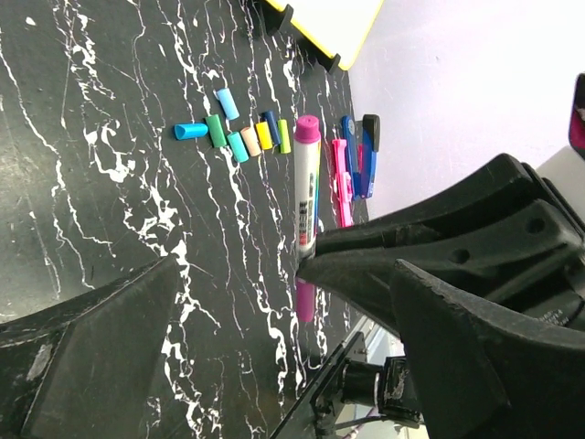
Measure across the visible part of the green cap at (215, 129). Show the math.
Physical span: about 3.0 cm
Edge pixels: (211, 115), (221, 146)
Apparent span = sqrt((221 - 211)^2 + (146 - 115)^2) = 33 px
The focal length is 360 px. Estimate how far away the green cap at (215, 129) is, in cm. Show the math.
Depth = focal length * physical span / apparent span = 360 * 3.0 / 33 = 32.7 cm
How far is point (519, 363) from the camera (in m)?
0.064
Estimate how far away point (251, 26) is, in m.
0.417
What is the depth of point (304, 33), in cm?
46.8
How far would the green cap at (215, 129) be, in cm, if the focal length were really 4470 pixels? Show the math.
Depth = focal length * physical span / apparent span = 4470 * 3.0 / 33 = 406.4 cm
